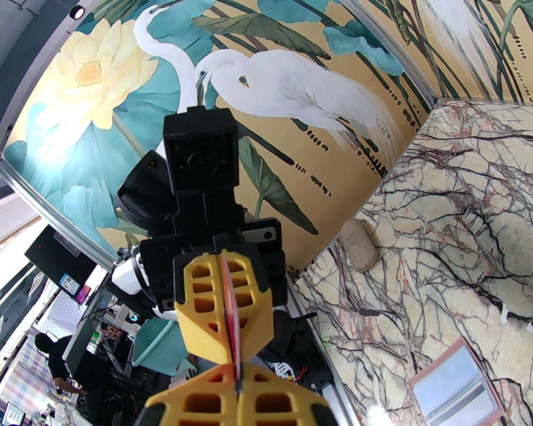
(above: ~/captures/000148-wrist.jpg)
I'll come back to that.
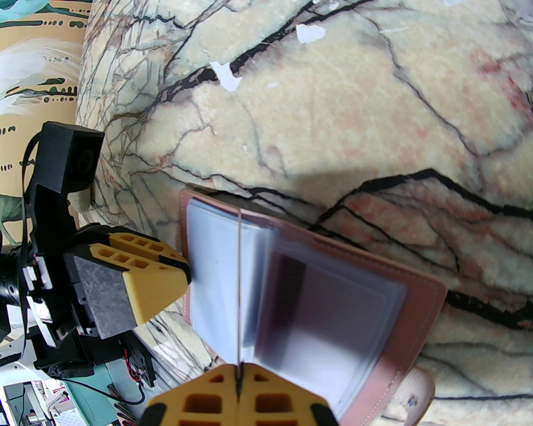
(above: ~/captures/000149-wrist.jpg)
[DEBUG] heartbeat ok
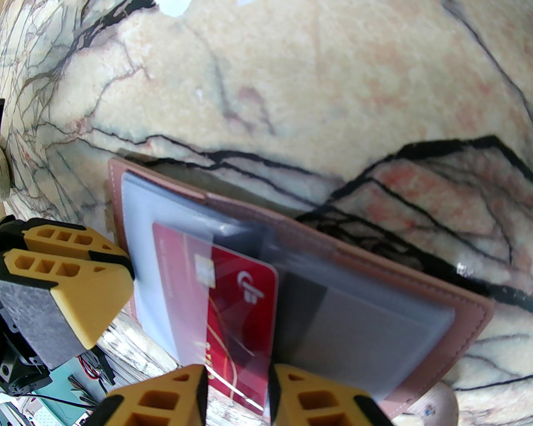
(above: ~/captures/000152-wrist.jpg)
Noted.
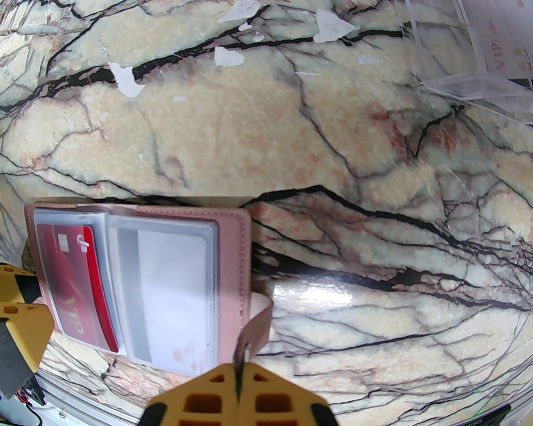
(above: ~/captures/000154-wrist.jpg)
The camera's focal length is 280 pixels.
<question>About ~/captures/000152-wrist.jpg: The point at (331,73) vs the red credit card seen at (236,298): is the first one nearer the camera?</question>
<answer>yes</answer>
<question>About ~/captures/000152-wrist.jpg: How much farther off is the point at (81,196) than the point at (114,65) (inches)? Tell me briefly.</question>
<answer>About 2.0 in.</answer>
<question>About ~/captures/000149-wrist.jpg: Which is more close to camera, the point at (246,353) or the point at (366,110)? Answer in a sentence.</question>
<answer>The point at (366,110) is closer.</answer>
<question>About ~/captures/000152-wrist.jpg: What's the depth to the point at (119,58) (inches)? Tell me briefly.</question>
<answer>Close to 3.9 in.</answer>
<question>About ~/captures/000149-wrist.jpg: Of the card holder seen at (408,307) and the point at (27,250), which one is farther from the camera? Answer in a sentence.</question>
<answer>The point at (27,250) sits farther back.</answer>
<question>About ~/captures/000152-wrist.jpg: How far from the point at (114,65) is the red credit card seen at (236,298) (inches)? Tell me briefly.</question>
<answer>Best guess: 4.4 in.</answer>
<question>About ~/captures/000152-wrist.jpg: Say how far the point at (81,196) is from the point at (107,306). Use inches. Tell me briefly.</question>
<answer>About 3.1 in, straight-line.</answer>
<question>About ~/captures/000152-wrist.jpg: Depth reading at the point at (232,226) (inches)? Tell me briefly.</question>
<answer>3.2 in.</answer>
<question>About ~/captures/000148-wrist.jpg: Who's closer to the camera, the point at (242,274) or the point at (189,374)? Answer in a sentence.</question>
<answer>The nearer one is the point at (242,274).</answer>
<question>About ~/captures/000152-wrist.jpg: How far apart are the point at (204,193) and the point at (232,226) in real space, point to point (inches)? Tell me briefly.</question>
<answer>About 0.7 in apart.</answer>
